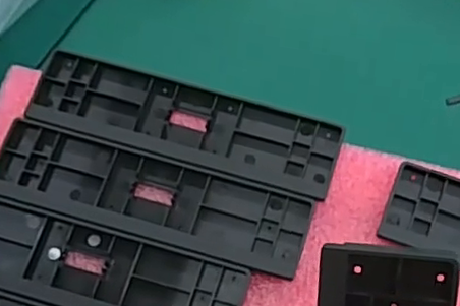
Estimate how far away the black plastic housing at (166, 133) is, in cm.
32.6
